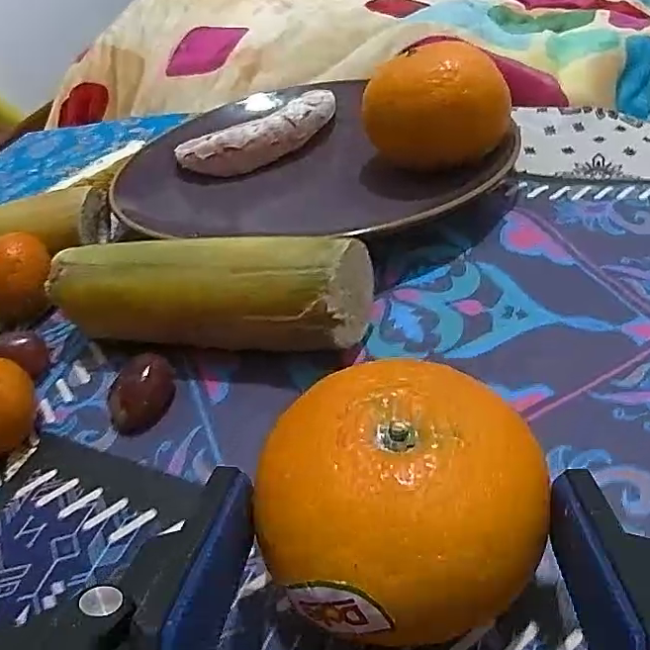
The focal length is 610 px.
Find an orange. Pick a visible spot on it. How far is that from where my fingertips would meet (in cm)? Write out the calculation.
Where the fingertips would meet: pixel (401, 502), depth ≈ 12.9 cm
Orange: pixel (401, 483), depth ≈ 9.8 cm
Ahead = object depth - fingertip depth = 9.8 - 12.9 = -3.1 cm
Right of the fingertips ≈ 0.0 cm
Down from the fingertips ≈ -1.2 cm
Straight-line distance = √(ahead² + right² + down²) = √((-3.1)² + 0.0² + (-1.2)²) = 3.3 cm
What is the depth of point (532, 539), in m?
0.10
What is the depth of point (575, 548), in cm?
9.7
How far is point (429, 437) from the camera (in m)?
0.10
